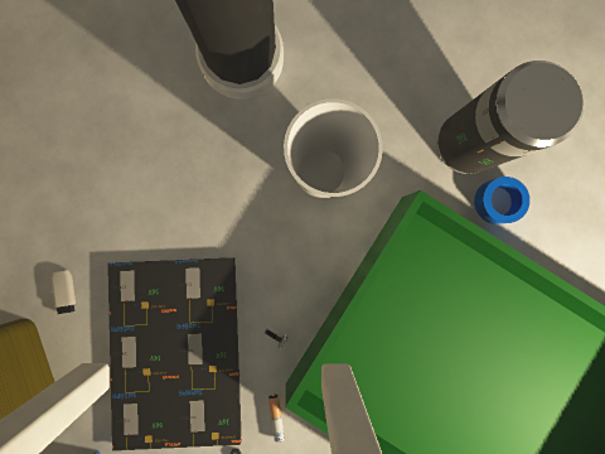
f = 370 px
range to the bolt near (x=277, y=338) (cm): 38
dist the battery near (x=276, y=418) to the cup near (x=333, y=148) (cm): 28
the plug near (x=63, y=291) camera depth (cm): 37
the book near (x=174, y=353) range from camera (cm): 37
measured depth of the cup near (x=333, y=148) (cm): 39
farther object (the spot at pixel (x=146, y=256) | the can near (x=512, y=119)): spot at pixel (x=146, y=256)
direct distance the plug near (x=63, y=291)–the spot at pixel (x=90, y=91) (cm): 21
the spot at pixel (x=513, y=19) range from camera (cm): 41
